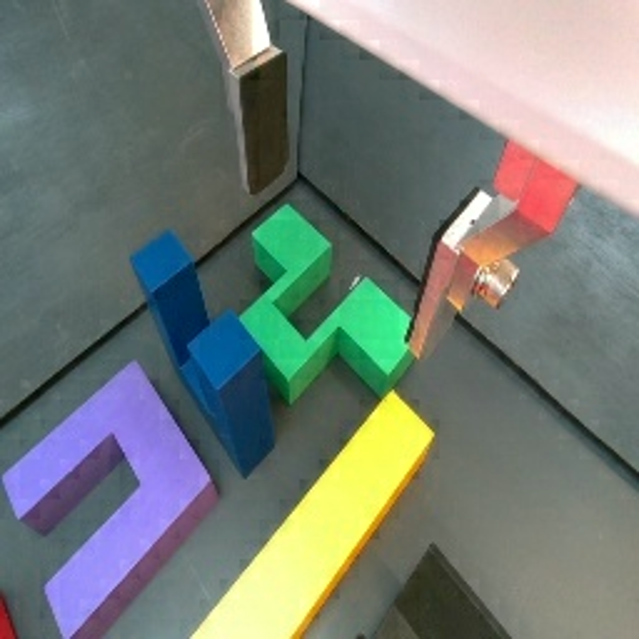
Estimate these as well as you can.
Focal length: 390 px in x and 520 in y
Checking: how far is pixel (88, 200) from my camera right now? In centimeters, please. 32.2 centimetres
Range to pixel (445, 395)? In centimeters, please. 31.6 centimetres
At what distance from the camera does the grey worktop at pixel (76, 153) appear? In centimeters, please. 31.5 centimetres
Which one is less deep in the scene, pixel (188, 38) or pixel (475, 460)? Pixel (475, 460)
how far apart the grey worktop at pixel (76, 153) and pixel (86, 612)
In centimeters, please. 25.4 centimetres
How far back from the lens is pixel (183, 590)? In centimeters, please. 25.2 centimetres
Not the pixel distance, the real one: how far is pixel (183, 590) from pixel (445, 395)? In centimeters, please. 21.9 centimetres
